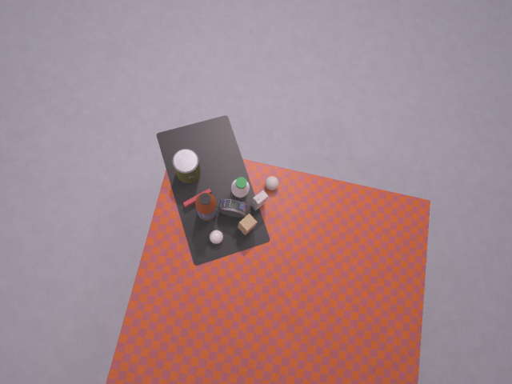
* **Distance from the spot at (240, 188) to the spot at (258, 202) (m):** 0.086
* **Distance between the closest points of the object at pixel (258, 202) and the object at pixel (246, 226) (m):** 0.036
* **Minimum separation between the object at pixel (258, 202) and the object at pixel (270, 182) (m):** 0.033
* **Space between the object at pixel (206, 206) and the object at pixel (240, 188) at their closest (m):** 0.052
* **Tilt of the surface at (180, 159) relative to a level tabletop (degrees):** 0
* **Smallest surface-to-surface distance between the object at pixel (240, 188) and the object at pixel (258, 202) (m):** 0.019
